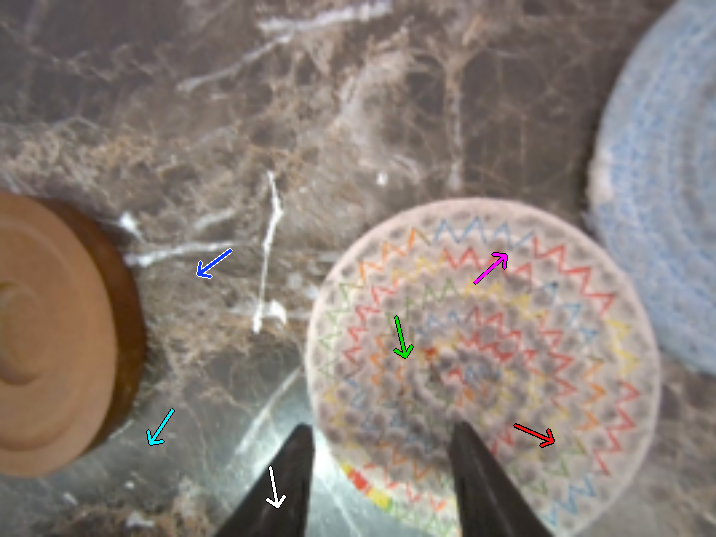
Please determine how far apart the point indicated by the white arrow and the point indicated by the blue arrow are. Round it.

3 in

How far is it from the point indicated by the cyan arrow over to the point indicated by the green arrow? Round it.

5 in

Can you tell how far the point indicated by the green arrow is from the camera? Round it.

4 in

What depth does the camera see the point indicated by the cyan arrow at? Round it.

5 in

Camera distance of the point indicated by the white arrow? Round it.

3 in

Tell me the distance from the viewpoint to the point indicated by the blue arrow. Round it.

5 in

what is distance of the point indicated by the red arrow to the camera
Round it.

3 in

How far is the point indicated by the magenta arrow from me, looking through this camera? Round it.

3 in

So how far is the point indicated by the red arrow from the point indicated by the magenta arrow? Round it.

2 in

